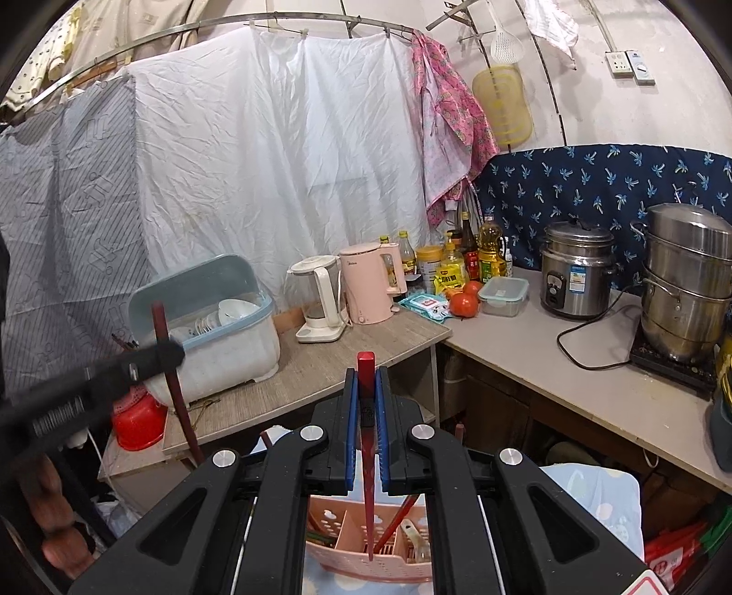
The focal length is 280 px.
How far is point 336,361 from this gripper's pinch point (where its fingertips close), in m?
0.61

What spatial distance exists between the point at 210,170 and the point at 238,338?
0.52 meters

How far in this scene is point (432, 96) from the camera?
94.0 cm

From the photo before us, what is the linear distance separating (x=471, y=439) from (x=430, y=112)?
1368mm

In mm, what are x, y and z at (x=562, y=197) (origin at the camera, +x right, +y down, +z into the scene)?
(722, -409, 813)

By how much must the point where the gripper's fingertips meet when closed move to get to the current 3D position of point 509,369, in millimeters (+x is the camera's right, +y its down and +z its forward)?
(327, 106, 463)

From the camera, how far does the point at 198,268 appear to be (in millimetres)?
648

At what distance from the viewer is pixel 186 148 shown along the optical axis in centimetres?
62.2

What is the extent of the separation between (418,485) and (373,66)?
127.7cm

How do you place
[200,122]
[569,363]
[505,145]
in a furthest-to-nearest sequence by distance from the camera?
[505,145] → [200,122] → [569,363]

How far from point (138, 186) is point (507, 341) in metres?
1.17

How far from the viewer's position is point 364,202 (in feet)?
3.28

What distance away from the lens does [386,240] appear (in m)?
1.02

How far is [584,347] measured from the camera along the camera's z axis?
0.57 metres

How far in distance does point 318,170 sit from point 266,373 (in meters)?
0.67

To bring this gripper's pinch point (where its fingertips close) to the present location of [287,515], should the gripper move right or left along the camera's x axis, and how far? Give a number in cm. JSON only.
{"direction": "left", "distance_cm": 1.9}

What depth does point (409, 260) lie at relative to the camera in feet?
3.50

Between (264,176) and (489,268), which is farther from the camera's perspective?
(489,268)

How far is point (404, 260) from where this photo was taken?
106.4cm

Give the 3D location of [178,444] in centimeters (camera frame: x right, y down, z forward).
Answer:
(-42.9, 30.9, 48.2)

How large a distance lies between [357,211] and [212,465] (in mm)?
1018

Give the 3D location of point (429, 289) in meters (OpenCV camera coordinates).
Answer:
(0.224, -0.067, 1.016)

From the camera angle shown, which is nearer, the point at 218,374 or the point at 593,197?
the point at 218,374

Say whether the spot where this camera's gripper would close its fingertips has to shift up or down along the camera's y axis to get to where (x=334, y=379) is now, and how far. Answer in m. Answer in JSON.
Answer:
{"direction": "down", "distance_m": 0.133}

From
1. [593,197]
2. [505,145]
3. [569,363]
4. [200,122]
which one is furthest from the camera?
[505,145]

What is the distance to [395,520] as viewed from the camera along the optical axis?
9.52 inches

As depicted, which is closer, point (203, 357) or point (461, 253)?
point (203, 357)
